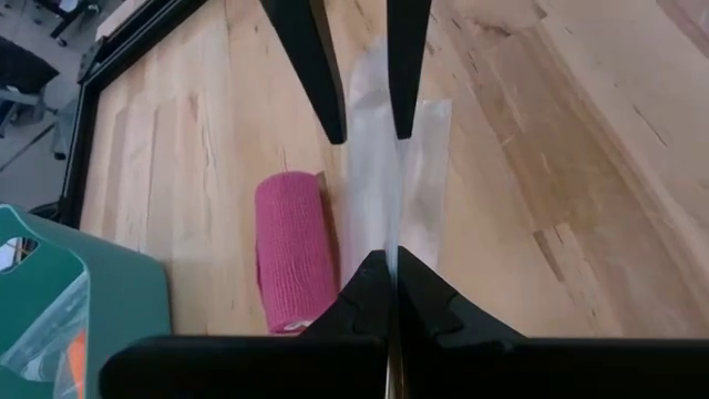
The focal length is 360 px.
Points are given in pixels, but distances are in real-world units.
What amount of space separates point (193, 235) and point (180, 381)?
0.322 m

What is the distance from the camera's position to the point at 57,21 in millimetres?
3574

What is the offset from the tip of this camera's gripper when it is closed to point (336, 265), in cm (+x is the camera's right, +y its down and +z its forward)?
(-2.4, 2.3, 13.3)

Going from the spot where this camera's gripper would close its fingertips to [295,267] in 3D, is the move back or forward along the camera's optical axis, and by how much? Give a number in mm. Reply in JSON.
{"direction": "forward", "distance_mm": 107}

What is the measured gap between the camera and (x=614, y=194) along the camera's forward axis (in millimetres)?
176

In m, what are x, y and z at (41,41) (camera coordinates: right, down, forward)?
(-3.205, -1.635, 3.609)

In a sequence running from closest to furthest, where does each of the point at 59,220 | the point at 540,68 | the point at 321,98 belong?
the point at 321,98 < the point at 540,68 < the point at 59,220

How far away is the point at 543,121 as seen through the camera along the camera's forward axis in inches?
8.01

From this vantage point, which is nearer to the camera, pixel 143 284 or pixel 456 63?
pixel 456 63

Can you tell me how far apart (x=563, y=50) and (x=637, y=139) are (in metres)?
0.069

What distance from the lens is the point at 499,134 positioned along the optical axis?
0.214 m

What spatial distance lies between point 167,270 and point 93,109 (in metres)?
0.353

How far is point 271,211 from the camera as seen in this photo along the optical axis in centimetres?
23.8

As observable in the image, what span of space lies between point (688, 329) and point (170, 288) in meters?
0.353

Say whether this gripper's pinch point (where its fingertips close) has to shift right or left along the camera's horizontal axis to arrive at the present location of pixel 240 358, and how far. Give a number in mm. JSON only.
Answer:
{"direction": "left", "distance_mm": 21}

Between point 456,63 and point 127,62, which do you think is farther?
point 127,62

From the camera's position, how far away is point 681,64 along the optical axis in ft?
0.585

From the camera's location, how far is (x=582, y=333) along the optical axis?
0.165 m

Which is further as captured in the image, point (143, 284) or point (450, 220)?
point (143, 284)

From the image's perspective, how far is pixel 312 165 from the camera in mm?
281

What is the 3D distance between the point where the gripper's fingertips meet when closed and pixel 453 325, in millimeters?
49

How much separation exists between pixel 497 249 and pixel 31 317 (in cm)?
41.3

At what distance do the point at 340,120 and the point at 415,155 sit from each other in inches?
5.61

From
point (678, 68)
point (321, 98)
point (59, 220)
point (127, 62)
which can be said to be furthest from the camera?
point (127, 62)

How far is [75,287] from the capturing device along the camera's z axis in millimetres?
286

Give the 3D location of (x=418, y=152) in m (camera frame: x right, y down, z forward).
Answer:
(0.040, -0.033, 0.235)

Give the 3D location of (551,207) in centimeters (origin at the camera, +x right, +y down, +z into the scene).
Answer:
(10.2, 0.3, 18.8)
